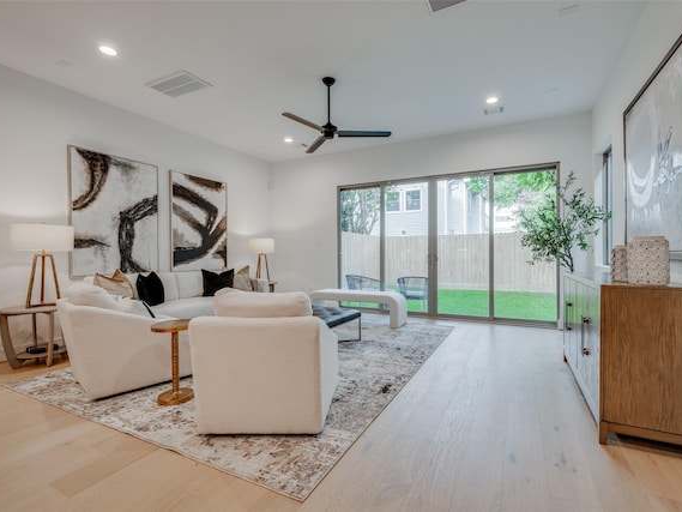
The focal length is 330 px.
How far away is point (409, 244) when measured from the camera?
18.8 ft

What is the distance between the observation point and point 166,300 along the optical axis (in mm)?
4597

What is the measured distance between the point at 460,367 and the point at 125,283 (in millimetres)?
3810

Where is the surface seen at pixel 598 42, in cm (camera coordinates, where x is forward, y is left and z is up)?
(294, -234, 193)

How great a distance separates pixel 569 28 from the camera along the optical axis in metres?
2.77

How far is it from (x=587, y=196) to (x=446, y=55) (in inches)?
108

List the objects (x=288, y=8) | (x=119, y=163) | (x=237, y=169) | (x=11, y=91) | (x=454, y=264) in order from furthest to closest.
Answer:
(x=237, y=169) → (x=454, y=264) → (x=119, y=163) → (x=11, y=91) → (x=288, y=8)

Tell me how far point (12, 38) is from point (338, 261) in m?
4.81

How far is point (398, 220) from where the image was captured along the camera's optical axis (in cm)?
583

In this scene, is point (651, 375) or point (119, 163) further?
point (119, 163)

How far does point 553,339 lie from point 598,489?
2914 mm

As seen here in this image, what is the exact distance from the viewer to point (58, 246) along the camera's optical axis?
3.43 metres

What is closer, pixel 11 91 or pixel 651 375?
pixel 651 375

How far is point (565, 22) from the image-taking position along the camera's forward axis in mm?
2702

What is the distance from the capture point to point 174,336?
248 centimetres

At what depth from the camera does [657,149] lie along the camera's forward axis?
7.28ft

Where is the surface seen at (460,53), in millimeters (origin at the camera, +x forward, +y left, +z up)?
(3146, -1148, 1935)

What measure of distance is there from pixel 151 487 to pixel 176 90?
397 cm

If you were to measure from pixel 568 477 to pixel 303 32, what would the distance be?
358cm

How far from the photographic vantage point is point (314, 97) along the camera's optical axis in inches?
162

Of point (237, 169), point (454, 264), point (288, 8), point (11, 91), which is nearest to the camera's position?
point (288, 8)

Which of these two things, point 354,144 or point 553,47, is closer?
point 553,47

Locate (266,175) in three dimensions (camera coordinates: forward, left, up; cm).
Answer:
(698, 154, 167)
